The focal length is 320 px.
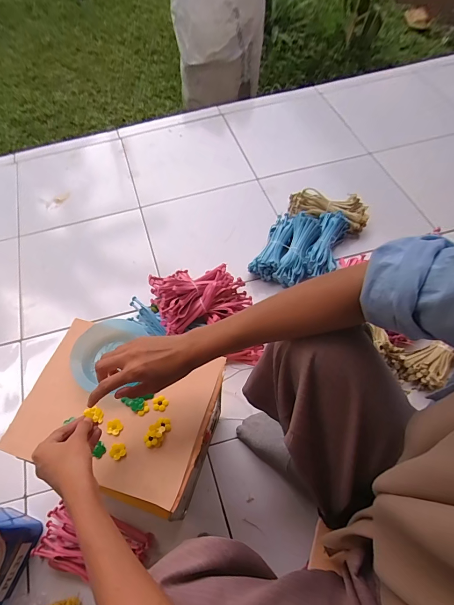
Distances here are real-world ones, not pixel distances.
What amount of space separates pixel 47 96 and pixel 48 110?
0.199 meters

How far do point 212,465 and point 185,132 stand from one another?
1.145 m

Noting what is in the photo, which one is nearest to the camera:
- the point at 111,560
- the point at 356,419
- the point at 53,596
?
the point at 111,560

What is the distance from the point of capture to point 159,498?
0.368m

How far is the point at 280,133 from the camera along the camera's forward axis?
1.416m

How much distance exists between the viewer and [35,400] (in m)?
0.452

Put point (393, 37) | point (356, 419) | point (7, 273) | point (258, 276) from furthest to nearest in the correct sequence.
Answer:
point (393, 37)
point (7, 273)
point (258, 276)
point (356, 419)

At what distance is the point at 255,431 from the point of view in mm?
632

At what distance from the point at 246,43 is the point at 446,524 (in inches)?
66.34

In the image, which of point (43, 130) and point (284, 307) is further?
point (43, 130)

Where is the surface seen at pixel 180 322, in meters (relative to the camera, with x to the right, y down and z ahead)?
(-0.117, 0.062, 0.764)

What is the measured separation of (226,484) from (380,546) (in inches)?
16.31

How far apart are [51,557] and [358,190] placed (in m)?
1.346

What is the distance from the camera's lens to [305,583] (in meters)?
0.324

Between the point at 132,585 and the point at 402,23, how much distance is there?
274.4 cm

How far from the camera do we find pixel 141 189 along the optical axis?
1.221m

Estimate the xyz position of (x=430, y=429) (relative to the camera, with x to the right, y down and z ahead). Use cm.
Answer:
(15.5, 10.2, 24.7)

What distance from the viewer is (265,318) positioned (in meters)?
0.369

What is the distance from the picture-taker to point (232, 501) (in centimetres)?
57.0

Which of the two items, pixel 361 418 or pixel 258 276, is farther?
pixel 258 276

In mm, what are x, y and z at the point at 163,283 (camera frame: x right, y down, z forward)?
(-150, -29, 743)

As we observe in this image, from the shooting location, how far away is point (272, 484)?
23.31 inches

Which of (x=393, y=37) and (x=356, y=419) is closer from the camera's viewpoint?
(x=356, y=419)
